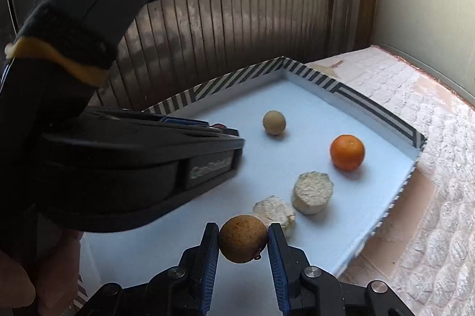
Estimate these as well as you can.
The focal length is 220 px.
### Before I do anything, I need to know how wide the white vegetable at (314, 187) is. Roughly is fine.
3 centimetres

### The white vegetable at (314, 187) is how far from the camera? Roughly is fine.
16 centimetres

